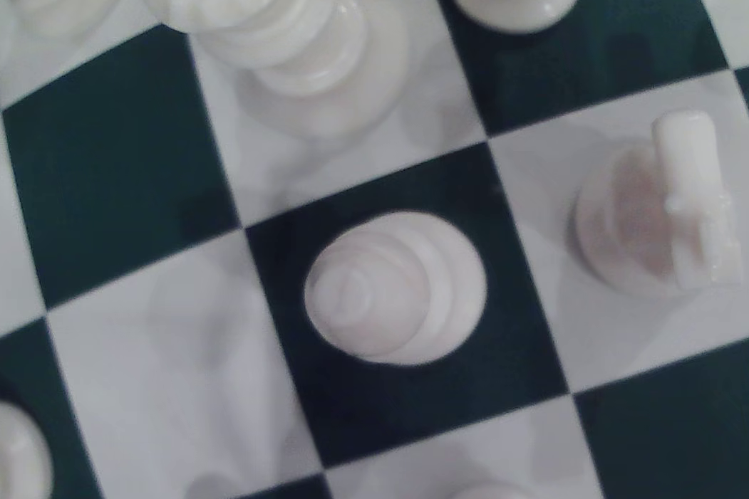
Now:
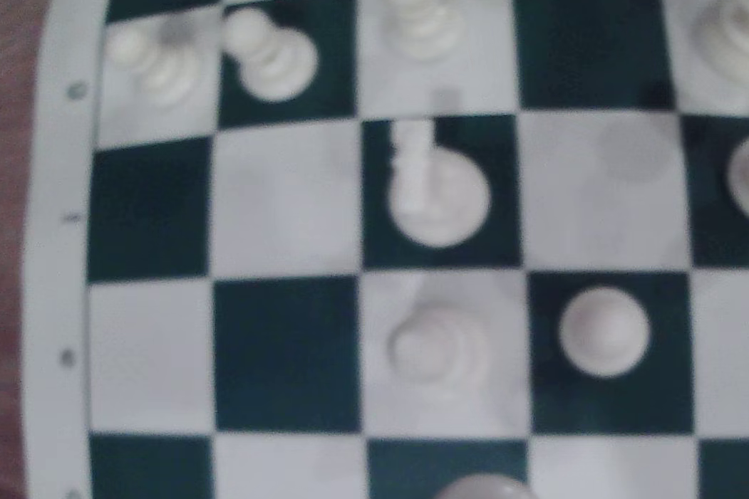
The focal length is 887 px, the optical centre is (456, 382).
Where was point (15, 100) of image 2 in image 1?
out of view
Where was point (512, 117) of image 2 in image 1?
[34, 330]
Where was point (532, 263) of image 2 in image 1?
out of view
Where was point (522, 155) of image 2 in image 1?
[59, 381]
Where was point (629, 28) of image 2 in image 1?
[137, 129]
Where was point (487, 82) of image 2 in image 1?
out of view
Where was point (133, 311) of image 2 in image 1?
out of view
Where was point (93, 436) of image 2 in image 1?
out of view
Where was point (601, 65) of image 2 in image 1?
[113, 206]
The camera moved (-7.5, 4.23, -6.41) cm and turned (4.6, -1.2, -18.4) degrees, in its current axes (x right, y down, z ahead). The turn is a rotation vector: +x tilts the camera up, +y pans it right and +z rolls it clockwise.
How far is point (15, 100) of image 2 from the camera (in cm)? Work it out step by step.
Same point in image 1: out of view, so can't triangulate
Estimated depth ≈ 21.4 cm
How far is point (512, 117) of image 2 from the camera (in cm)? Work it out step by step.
Same point in image 1: (34, 330)
Lens distortion: too large to triangulate
Estimated depth ≈ 19.6 cm
